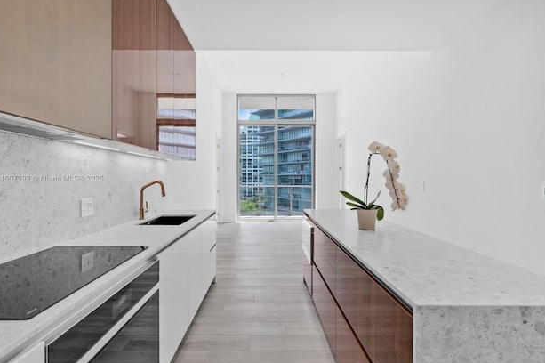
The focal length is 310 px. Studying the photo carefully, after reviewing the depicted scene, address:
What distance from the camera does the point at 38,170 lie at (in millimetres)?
1569

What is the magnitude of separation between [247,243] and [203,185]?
1295 mm

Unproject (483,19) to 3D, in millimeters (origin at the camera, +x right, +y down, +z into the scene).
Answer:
(1851, -1426, 2681)

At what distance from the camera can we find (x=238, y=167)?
8134 millimetres

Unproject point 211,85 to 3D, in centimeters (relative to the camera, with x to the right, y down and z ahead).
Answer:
(-124, -193, 620)

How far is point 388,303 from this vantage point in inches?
44.1

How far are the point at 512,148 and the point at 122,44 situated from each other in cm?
282

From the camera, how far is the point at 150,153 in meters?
2.57

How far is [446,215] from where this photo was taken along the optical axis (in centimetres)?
320

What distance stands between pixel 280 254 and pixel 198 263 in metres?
2.38

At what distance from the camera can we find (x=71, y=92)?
1257mm

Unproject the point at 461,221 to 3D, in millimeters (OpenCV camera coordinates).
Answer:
(1823, 389, 2957)

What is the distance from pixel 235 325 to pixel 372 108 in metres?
4.23

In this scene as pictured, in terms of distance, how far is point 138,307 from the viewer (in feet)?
4.50

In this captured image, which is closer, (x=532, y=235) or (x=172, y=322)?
(x=172, y=322)

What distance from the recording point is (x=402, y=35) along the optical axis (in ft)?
9.50

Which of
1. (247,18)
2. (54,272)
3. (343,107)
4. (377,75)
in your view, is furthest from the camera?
(343,107)

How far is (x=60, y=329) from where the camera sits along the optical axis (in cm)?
87

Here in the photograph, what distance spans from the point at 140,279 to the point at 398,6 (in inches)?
101

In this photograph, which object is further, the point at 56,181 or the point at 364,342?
the point at 56,181

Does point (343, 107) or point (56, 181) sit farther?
point (343, 107)

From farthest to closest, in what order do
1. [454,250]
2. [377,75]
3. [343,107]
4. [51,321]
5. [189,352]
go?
[343,107]
[377,75]
[189,352]
[454,250]
[51,321]

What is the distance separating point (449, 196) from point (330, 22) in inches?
81.9
